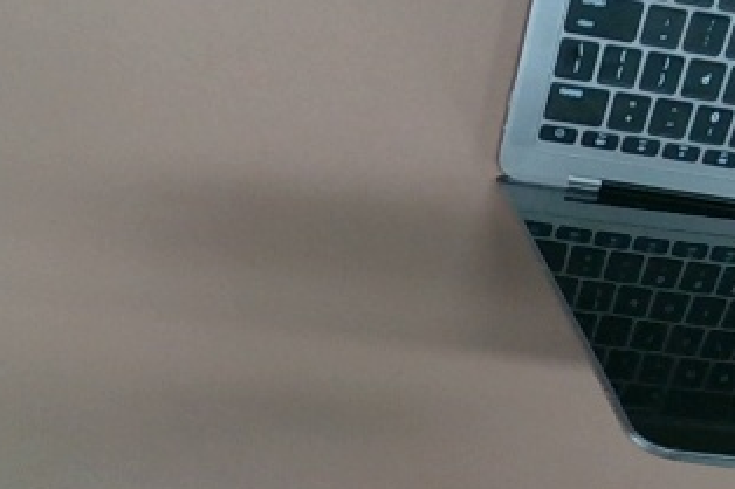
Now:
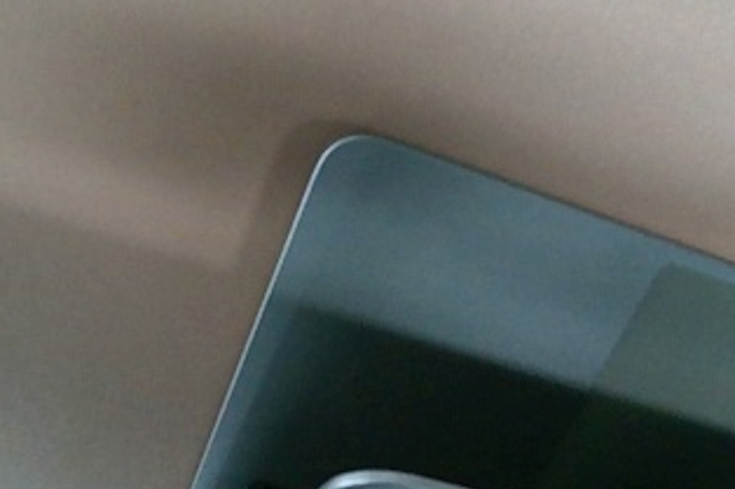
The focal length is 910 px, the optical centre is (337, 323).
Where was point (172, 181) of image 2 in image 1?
out of view
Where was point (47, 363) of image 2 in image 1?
out of view
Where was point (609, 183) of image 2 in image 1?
out of view
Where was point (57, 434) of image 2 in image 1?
out of view
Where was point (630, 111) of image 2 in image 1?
out of view
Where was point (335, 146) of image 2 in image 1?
out of view
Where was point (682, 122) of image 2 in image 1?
out of view
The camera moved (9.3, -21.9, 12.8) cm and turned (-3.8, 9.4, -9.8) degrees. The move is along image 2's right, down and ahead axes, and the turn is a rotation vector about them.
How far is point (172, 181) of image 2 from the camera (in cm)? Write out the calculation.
Match in image 1: out of view, so can't triangulate
Depth by eye ≈ 19.4 cm
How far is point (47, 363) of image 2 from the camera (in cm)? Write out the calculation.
Match in image 1: out of view, so can't triangulate
Depth by eye ≈ 21.2 cm
